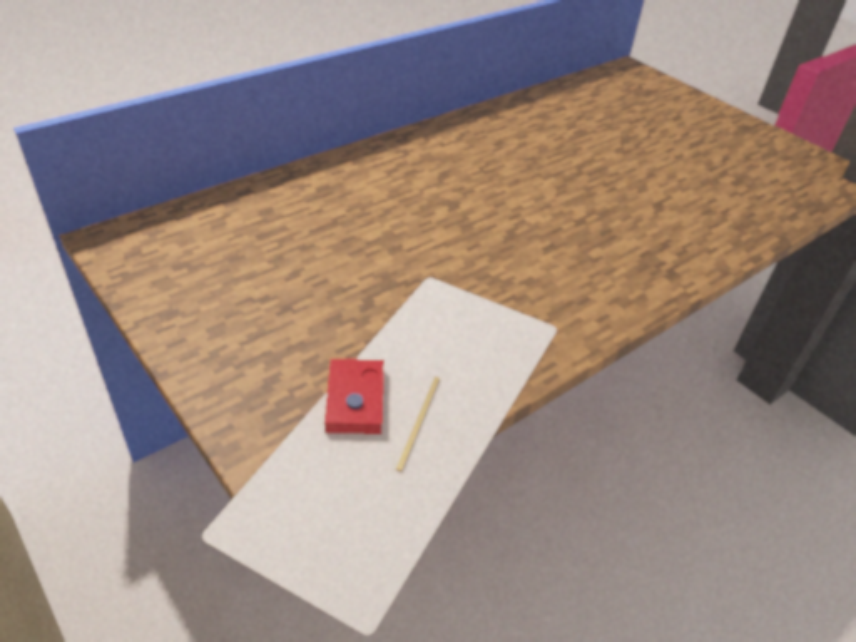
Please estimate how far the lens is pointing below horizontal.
43 deg
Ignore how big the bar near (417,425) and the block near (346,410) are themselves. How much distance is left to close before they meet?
39mm
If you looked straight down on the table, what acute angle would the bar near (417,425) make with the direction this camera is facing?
14 deg
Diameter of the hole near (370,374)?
26mm
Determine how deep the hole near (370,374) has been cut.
5mm
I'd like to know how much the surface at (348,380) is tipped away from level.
0 deg
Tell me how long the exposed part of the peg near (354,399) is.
8mm
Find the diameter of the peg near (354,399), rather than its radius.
24mm
